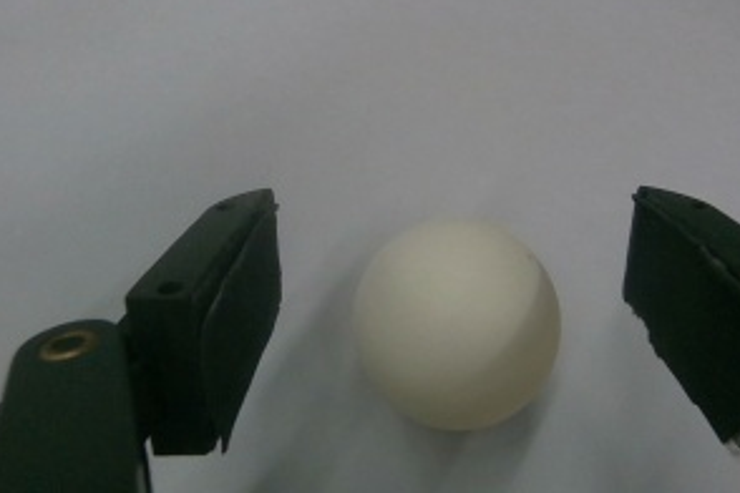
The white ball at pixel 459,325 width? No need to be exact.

4 centimetres.

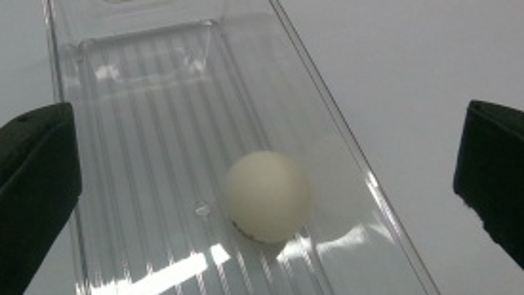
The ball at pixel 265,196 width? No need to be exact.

4 centimetres.

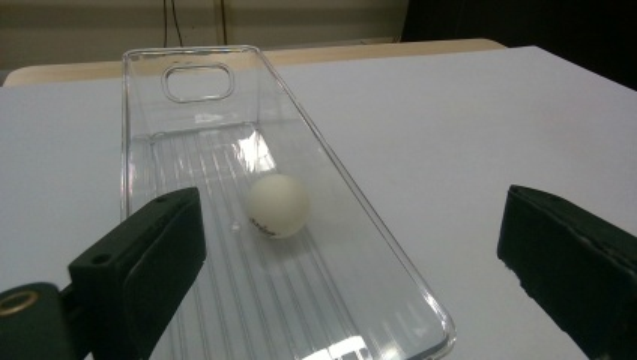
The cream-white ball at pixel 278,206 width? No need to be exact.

4 centimetres.

